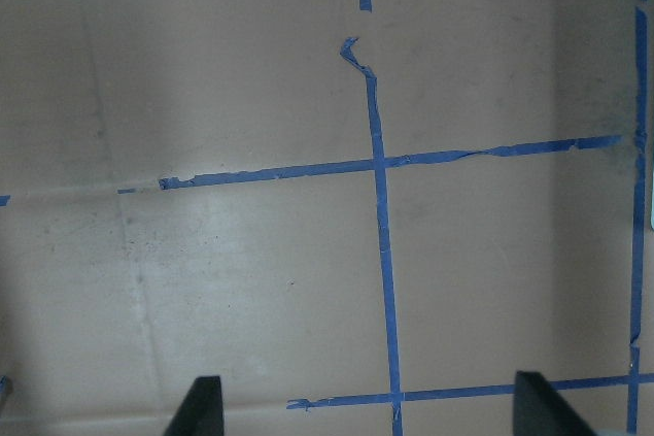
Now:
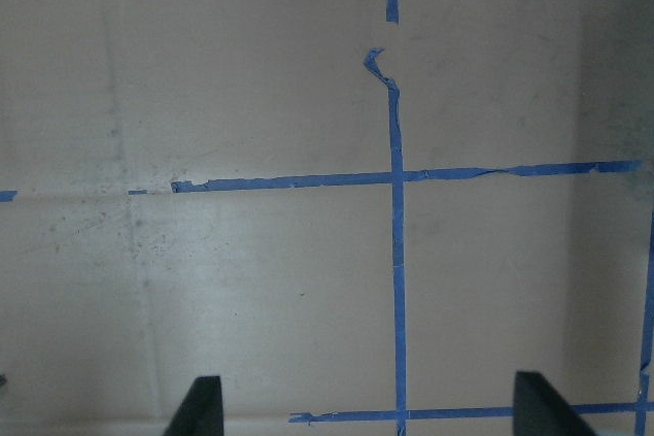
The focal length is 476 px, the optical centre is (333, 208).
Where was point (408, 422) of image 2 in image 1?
[403, 403]
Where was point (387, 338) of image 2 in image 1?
[378, 322]
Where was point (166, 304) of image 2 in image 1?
[160, 299]
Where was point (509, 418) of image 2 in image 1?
[502, 396]
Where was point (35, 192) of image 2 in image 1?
[28, 195]
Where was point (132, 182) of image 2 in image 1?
[121, 182]
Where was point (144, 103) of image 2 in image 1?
[128, 103]
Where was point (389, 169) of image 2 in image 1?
[371, 156]
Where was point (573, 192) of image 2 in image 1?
[554, 170]
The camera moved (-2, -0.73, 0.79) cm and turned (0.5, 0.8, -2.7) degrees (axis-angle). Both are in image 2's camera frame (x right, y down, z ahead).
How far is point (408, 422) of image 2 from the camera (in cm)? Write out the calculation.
In image 1: (403, 403)
Lens distortion: small
With the camera's turn undone = (403, 403) rotated by (-0.5, -0.8, 2.7) degrees = (387, 410)
Parallax in x = 387 - 408 = -21 px
Pixels from centre = 387 - 333 = 54 px
Depth = (focal length * move right - pixels from centre * move ahead) / parallax = (476 * (-2) - 54 * 0.79) / (-21) = (-952 - 42.66) / (-21) = -994.66 / (-21) = 47.4 cm
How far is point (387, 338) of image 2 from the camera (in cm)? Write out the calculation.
In image 1: (378, 322)
Lens distortion: small
With the camera's turn undone = (378, 322) rotated by (-0.5, -0.8, 2.7) degrees = (366, 328)
Parallax in x = 366 - 387 = -21 px
Pixels from centre = 366 - 333 = 33 px
Depth = (focal length * move right - pixels from centre * move ahead) / parallax = (476 * (-2) - 33 * 0.79) / (-21) = (-952 - 26.07) / (-21) = -978.07 / (-21) = 46.6 cm
